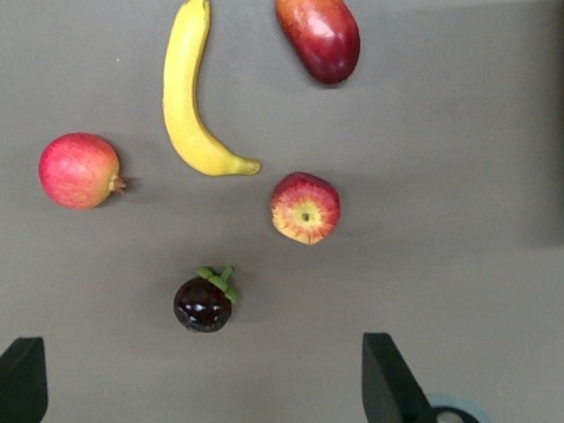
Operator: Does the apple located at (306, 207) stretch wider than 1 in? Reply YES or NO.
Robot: YES.
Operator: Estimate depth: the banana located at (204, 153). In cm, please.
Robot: 54.0
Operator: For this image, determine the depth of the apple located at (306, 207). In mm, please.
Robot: 515
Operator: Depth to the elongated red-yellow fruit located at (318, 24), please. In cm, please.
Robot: 49.1
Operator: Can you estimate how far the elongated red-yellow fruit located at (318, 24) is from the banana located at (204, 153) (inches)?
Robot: 6.6
